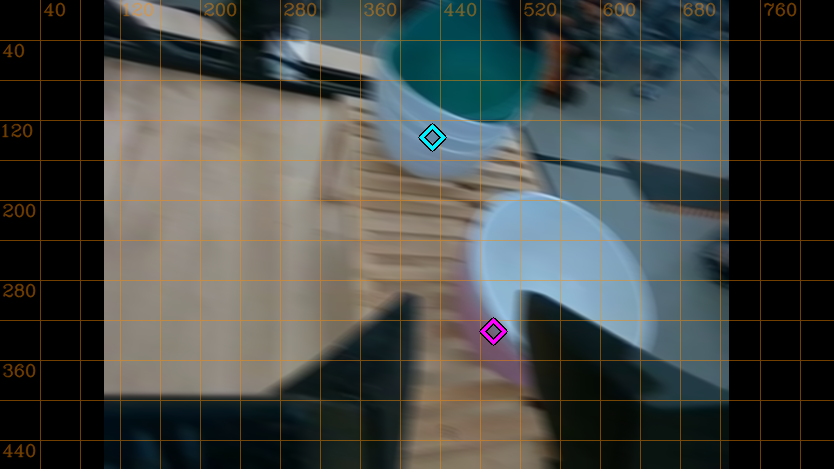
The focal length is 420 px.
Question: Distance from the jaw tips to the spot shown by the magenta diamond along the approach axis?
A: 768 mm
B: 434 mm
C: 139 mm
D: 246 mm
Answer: C: 139 mm

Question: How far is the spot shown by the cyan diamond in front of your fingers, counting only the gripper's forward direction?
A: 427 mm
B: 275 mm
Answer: B: 275 mm

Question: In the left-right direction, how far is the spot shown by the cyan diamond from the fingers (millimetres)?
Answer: 7 mm to the left

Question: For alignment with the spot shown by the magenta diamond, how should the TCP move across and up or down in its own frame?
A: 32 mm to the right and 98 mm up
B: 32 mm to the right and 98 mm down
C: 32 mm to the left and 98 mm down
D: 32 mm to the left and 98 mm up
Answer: B: 32 mm to the right and 98 mm down

